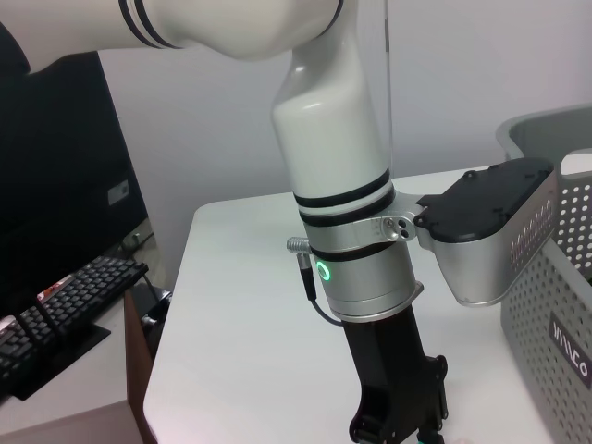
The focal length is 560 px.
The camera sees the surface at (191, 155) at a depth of 34.8 inches.
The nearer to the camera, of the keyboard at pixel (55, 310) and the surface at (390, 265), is the surface at (390, 265).
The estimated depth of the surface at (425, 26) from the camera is 30.9 inches.
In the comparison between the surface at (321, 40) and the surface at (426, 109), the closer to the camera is the surface at (321, 40).
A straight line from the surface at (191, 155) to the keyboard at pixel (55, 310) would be 14.7 inches long.
